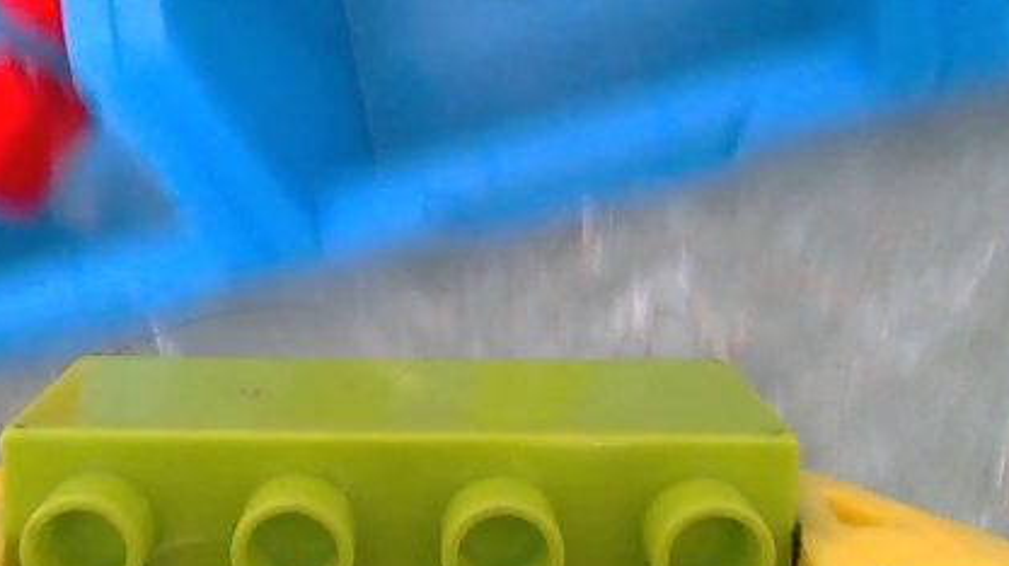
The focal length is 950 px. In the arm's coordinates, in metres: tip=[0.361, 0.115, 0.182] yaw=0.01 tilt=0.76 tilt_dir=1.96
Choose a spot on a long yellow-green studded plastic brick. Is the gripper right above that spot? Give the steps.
Long yellow-green studded plastic brick: pixel (400, 550)
Going straight down, the gripper lands at: (425, 519)
Error right in the picture ≈ 0.006 m (measured in the arm's xy plane; from this camera angle, the point appears left of the landing spot)
Error up in the picture ≈ 0.001 m
Picture right, in the arm's axes = (cos(yaw), sin(yaw)) = (cos(0.01), sin(0.01)) = (1.000, 0.010)
Picture up, in the arm's axes = (-sin(yaw), cos(yaw)) = (-0.010, 1.000)
Move = error right × picture right + error up × picture up = 0.006 × (1.000, 0.010) + 0.001 × (-0.010, 1.000) = (0.006, 0.001) m
Goal = tip + move = (0.361, 0.115) + (0.006, 0.001) = (0.367, 0.116) m
Length of the move = √(0.006² + 0.001²) = 0.006 m
Lined up (within 0.02 m)? 0.006 < 0.02, so yes
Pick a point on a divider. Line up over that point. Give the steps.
Divider: pixel (182, 52)
Going straight down, the gripper lands at: (425, 519)
Error right in the picture ≈ -0.070 m
Error up in the picture ≈ 0.079 m
Picture right, in the arm's axes = (cos(yaw), sin(yaw)) = (cos(0.01), sin(0.01)) = (1.000, 0.010)
Picture up, in the arm's axes = (-sin(yaw), cos(yaw)) = (-0.010, 1.000)
Move = error right × picture right + error up × picture up = -0.070 × (1.000, 0.010) + 0.079 × (-0.010, 1.000) = (-0.071, 0.078) m
Goal = tip + move = (0.361, 0.115) + (-0.071, 0.078) = (0.290, 0.193) m
Length of the move = √((-0.071)² + 0.078²) = 0.105 m
Lined up to begin with (within 0.02 m)? 0.105 ≥ 0.02, so no
